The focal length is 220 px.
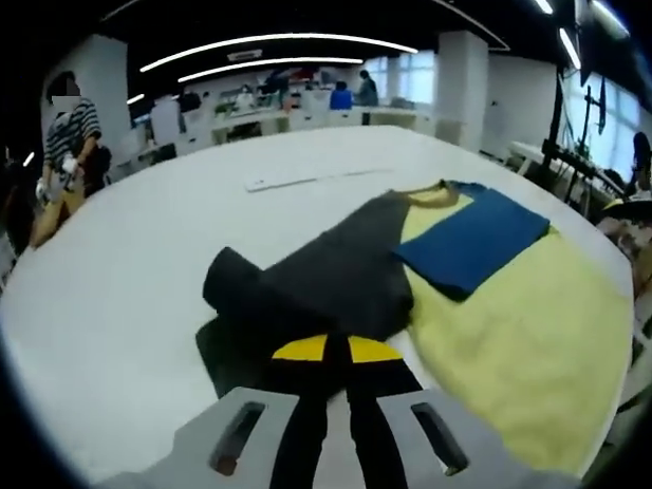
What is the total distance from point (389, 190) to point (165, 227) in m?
0.36

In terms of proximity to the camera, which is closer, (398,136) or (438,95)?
(398,136)

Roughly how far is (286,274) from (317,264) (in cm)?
3.0

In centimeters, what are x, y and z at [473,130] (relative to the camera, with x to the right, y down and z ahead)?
(273.5, -213.8, 311.0)

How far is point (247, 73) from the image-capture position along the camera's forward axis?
4212mm

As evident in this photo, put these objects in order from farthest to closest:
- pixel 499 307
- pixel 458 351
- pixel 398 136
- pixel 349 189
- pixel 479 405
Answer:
pixel 398 136 > pixel 349 189 > pixel 499 307 > pixel 458 351 > pixel 479 405

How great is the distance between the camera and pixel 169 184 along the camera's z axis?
47.3 cm

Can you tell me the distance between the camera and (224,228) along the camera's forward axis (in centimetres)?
27.7

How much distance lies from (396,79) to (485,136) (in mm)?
2526

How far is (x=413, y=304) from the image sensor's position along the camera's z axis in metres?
0.16

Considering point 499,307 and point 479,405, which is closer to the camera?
point 479,405

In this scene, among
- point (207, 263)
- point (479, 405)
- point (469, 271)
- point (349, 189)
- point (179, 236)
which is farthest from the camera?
point (349, 189)

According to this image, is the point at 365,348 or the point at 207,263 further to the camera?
the point at 207,263

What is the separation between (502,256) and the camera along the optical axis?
0.651 feet

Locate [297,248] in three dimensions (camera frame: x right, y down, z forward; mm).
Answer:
(-30, 4, 236)

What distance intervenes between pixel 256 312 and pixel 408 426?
0.326 ft

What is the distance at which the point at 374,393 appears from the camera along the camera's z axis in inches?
2.42

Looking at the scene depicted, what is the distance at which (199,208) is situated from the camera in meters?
0.33

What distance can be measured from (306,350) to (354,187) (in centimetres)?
30.9

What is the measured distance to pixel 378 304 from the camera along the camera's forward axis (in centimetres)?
15.6

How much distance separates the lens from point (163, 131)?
5.184ft

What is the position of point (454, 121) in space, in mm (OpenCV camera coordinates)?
(2234, -2155, 3022)

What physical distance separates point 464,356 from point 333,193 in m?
0.28
